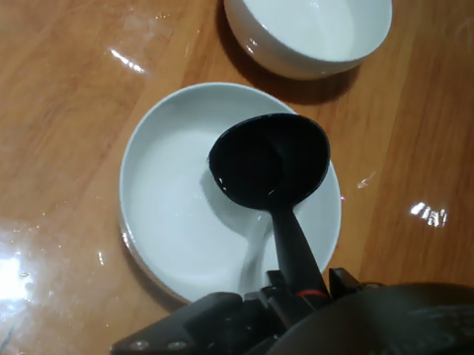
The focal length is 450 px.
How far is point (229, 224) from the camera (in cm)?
40.7
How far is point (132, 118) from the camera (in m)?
0.420
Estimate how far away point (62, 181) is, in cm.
37.9
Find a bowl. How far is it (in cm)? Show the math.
Position in the image: (308, 38)
Endpoints: (237, 39), (383, 39)
Span in pixels = 383 - 237 = 146 px
Real span ≈ 15.0 cm
Depth = focal length × real span / span in pixels = 450 × 15.0 / 146 = 46.2 cm
